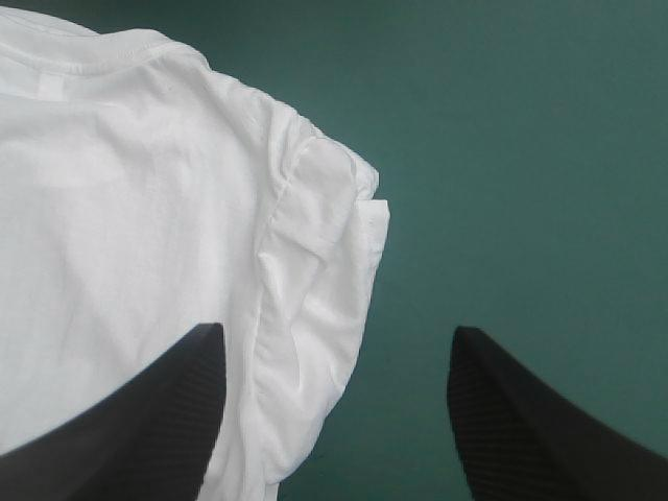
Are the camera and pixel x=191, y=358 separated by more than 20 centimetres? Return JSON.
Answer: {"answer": false}
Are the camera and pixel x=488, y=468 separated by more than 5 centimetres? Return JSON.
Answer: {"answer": true}
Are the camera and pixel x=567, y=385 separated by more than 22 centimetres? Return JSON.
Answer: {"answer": true}
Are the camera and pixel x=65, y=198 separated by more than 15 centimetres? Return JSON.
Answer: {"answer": true}
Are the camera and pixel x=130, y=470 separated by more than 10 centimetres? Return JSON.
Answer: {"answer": false}
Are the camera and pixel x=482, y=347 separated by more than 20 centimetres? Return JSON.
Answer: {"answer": false}
